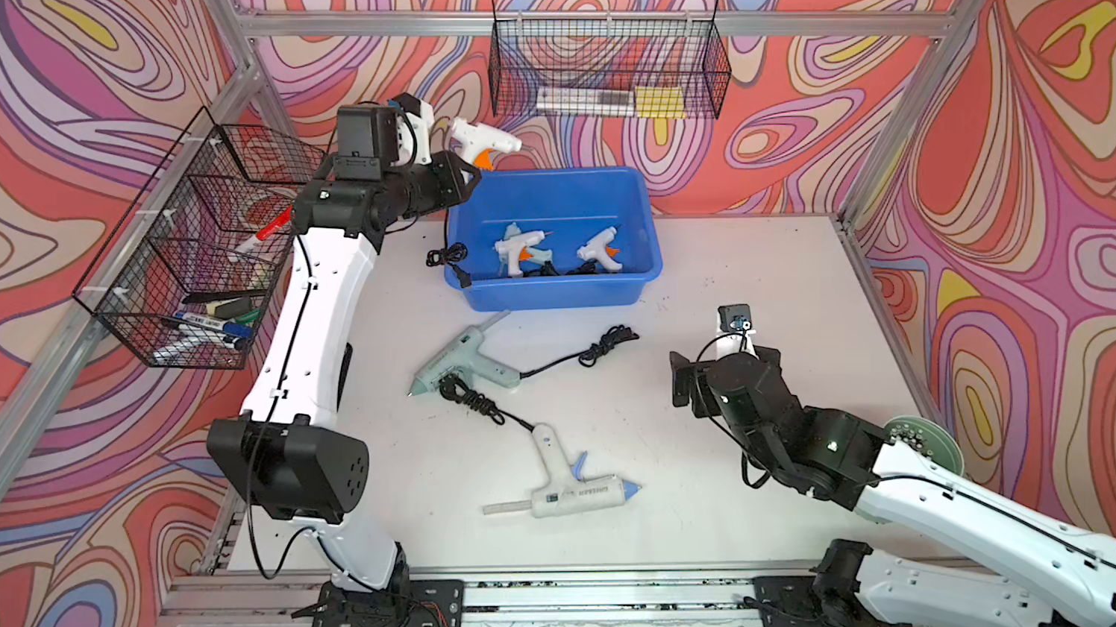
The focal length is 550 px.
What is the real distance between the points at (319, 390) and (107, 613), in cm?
52.0
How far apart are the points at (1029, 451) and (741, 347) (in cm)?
53.2
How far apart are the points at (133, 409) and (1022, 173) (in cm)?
127.7
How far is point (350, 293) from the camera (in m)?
0.51
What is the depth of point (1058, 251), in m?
0.74
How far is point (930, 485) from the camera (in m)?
0.48
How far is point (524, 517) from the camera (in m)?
0.82
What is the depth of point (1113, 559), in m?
0.42
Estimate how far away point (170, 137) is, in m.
0.76
